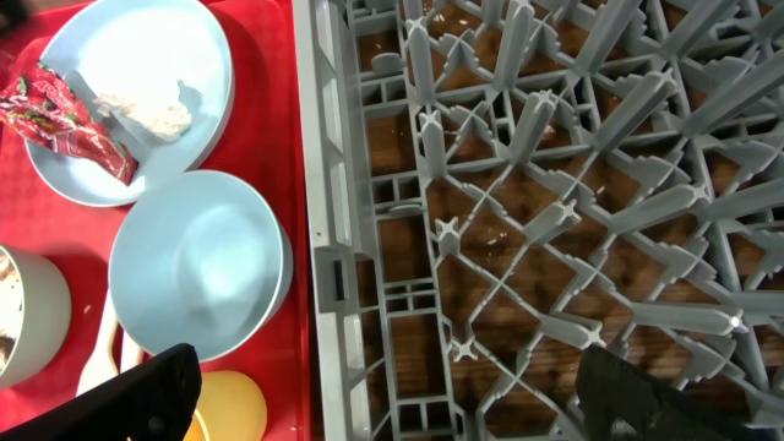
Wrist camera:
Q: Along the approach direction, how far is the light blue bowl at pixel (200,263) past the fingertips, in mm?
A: 178 mm in the pointing direction.
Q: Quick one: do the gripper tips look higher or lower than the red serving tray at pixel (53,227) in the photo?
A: The gripper tips are lower in the photo.
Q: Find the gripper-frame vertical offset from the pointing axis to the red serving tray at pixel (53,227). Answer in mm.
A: It's 68 mm down.
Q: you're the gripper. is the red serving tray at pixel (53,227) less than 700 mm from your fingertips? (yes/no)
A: yes
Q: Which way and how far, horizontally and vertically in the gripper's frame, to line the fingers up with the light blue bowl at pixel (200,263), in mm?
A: It's 139 mm to the left and 79 mm down in the gripper's frame.
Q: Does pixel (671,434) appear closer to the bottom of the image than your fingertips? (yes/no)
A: Yes.
